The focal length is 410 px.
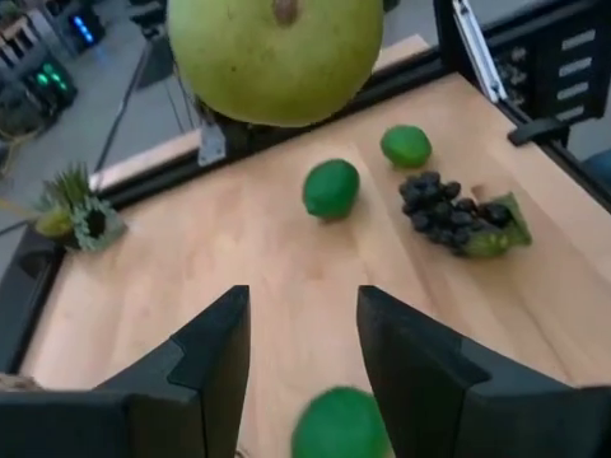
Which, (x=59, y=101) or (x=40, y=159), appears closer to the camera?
(x=40, y=159)

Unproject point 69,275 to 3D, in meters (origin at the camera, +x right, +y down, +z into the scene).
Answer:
(-0.390, 0.077, 0.647)

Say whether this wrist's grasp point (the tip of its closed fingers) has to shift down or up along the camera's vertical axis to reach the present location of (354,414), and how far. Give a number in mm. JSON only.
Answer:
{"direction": "down", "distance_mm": 114}

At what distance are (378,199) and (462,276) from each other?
153mm

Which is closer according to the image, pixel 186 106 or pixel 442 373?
pixel 442 373

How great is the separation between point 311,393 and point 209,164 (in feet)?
1.467

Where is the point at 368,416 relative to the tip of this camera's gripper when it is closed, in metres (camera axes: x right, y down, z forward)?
(0.044, 0.116, 0.190)

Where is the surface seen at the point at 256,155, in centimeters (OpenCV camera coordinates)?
(-8.5, -12.4, 69.7)

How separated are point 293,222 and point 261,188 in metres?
0.104

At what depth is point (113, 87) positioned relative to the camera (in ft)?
13.871

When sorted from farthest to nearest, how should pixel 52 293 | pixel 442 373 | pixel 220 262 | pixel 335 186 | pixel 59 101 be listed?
pixel 59 101 → pixel 52 293 → pixel 220 262 → pixel 335 186 → pixel 442 373

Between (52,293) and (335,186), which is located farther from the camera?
(52,293)

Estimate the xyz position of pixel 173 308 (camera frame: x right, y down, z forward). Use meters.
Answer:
(-0.169, 0.102, 0.515)

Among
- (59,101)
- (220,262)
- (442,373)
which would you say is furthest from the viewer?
(59,101)

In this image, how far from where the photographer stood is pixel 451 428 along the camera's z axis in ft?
0.222

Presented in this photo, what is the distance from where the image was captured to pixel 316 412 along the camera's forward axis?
12.18 inches

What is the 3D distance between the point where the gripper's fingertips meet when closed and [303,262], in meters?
0.384

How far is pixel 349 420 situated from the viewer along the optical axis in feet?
0.974

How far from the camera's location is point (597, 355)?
328 millimetres

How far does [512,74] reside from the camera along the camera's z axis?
682mm

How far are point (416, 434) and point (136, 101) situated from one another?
4.102 metres

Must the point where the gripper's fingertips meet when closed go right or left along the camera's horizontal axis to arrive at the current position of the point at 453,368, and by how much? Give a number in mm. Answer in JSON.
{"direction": "right", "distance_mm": 22}

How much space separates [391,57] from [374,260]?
1.518ft

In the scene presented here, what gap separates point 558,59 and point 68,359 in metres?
0.831

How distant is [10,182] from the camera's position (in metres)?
3.429

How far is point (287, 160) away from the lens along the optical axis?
0.652 meters

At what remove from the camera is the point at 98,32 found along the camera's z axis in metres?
5.283
